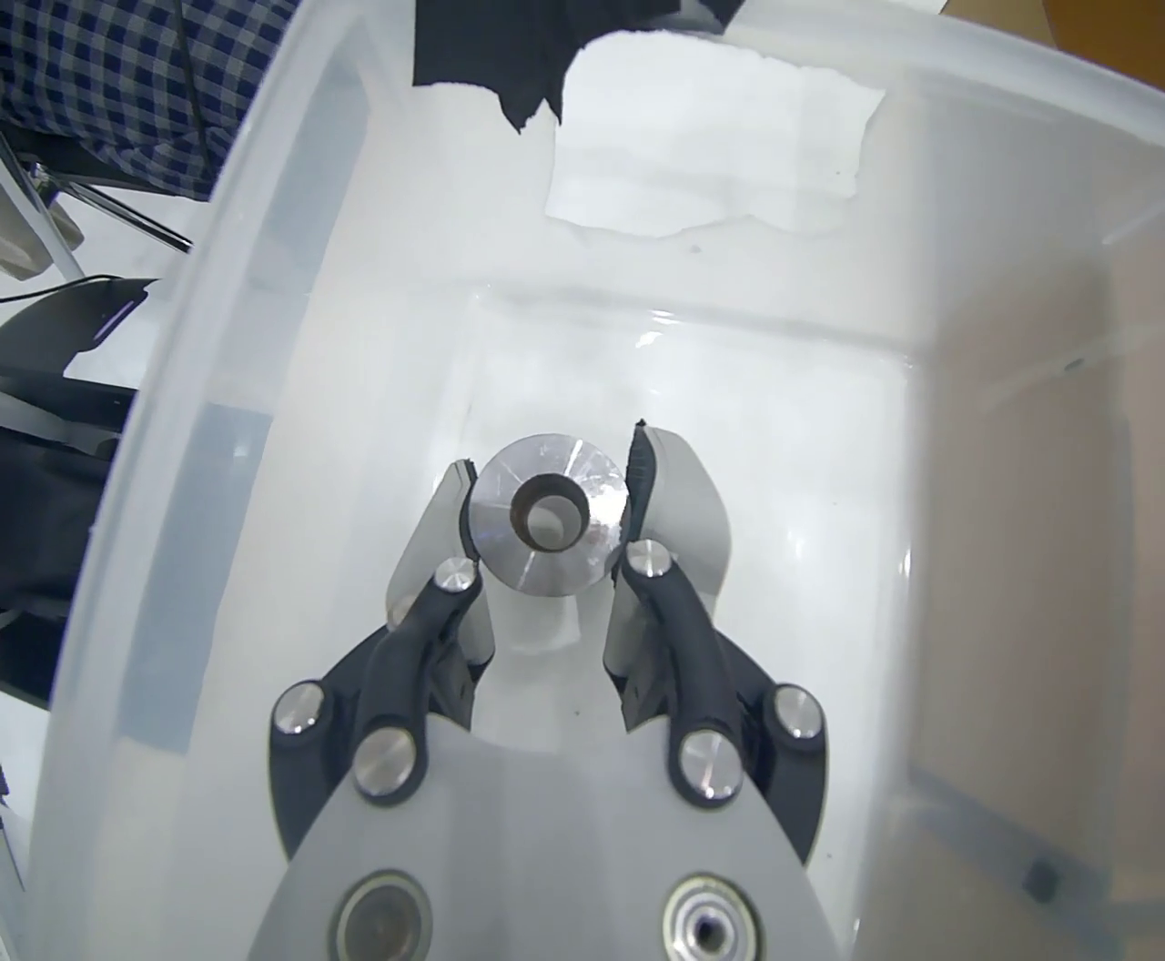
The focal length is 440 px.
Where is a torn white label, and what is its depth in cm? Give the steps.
Location: (712, 144)
Endpoints: (563, 118), (857, 169)
Apparent span = sqrt((857 - 563)^2 + (169 - 118)^2) = 298 px
Real span: about 7.1 cm
Distance from the camera = focal length * real span / apparent span = 440 * 7.1 / 298 = 10.5 cm
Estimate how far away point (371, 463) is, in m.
0.158
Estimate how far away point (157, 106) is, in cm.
29.5
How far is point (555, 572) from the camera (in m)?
0.101
